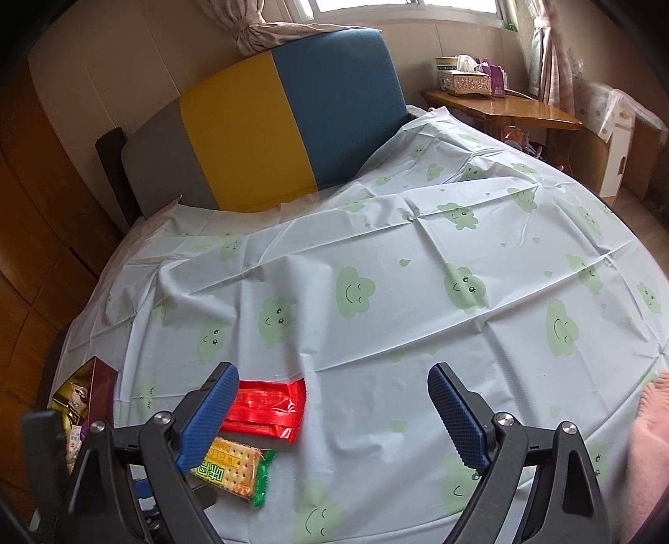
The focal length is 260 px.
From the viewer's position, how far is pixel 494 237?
276 mm

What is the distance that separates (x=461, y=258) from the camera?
27.1 cm

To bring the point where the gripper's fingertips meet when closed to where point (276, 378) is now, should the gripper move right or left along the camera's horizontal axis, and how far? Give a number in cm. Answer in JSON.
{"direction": "left", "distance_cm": 5.8}

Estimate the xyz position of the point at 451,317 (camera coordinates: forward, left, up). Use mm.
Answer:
(233, -117, -25)

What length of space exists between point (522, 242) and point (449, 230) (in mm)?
103

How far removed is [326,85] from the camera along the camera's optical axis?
2.034ft

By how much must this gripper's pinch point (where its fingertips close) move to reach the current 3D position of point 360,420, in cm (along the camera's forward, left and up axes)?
(6.9, -2.2, -7.2)

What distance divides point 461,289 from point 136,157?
3.805 feet

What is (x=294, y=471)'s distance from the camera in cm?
17.9

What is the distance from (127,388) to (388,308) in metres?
0.394

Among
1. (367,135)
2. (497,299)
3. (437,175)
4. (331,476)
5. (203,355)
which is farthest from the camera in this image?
(367,135)

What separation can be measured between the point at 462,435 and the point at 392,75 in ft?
3.042

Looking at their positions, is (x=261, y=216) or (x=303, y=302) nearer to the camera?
(x=303, y=302)

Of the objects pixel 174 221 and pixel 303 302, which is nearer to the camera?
pixel 303 302

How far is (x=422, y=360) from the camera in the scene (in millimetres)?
216

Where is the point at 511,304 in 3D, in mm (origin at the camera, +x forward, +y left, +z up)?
(219, -184, -12)

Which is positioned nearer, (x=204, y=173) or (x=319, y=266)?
(x=319, y=266)

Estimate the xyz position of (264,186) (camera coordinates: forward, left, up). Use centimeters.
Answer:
(82.8, 24.2, 37.3)

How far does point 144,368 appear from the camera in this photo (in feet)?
0.951

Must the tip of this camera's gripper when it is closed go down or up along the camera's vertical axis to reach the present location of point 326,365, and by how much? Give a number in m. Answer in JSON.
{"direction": "down", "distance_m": 0.034}

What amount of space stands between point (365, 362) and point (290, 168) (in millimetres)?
762

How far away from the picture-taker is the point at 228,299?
328 millimetres

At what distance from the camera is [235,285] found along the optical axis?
342 mm

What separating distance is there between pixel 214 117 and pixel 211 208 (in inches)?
13.70

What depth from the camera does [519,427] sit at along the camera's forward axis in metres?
0.058

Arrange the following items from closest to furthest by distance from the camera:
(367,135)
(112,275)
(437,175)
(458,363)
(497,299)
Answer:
(458,363)
(497,299)
(437,175)
(112,275)
(367,135)

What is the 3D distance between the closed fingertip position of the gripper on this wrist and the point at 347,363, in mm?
111
